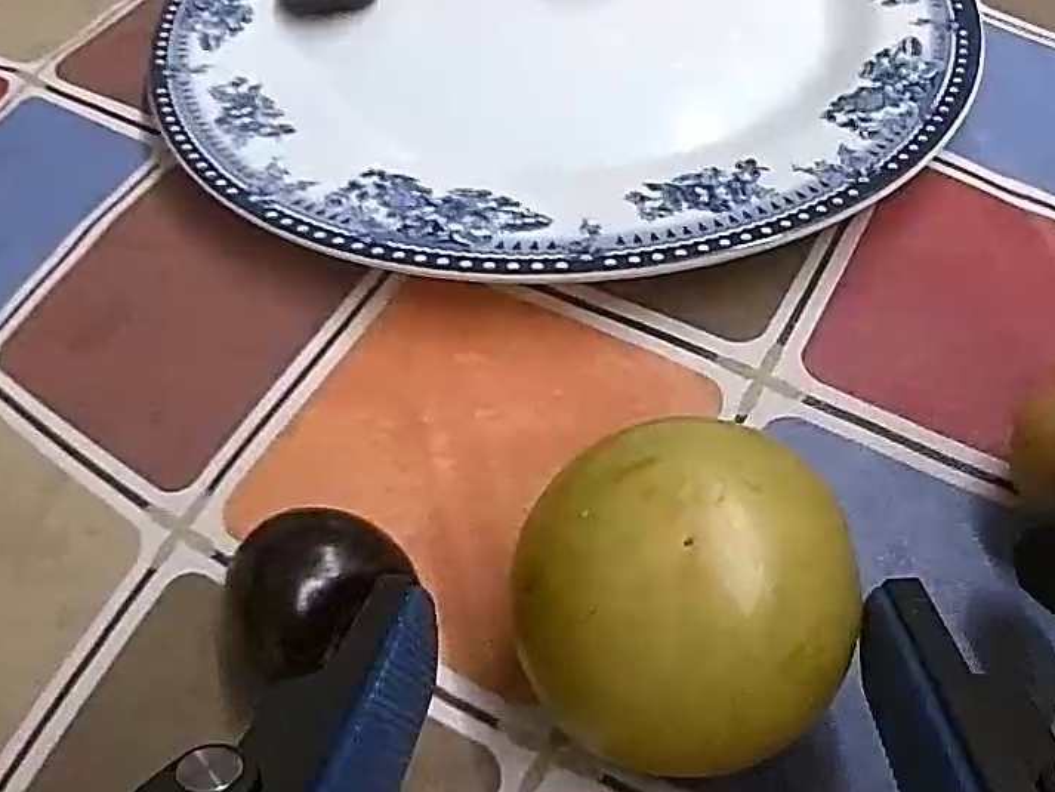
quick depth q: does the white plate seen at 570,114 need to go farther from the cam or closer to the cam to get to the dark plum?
closer
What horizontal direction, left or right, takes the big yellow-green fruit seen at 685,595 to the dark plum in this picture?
left
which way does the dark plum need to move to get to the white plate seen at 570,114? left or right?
right
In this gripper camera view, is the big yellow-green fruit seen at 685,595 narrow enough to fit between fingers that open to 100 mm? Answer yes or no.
Yes
